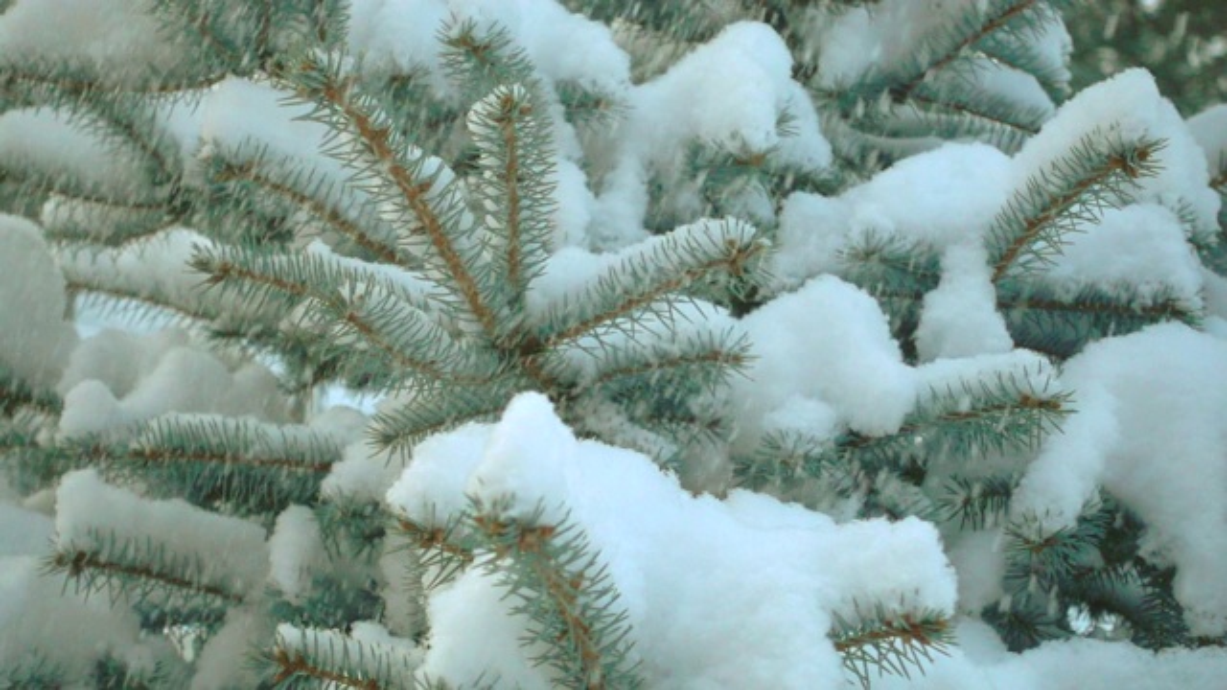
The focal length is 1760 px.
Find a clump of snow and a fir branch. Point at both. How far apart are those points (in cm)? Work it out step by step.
Clump of snow: pixel (894, 209), depth: about 94.6 cm
Fir branch: pixel (353, 313), depth: about 76.6 cm
Offset in the image plane: about 27.1 cm
Depth offset = 94.6 - 76.6 = 18.0 cm
Distance = sqrt(offset in the image plane^2 + depth offset^2) = sqrt(27.1^2 + 18.0^2) = 32.5 cm
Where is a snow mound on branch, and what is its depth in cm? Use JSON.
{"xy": [823, 361], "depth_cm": 87.6}
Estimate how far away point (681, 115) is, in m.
0.953
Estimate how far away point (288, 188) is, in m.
0.856
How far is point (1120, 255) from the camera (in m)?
0.939
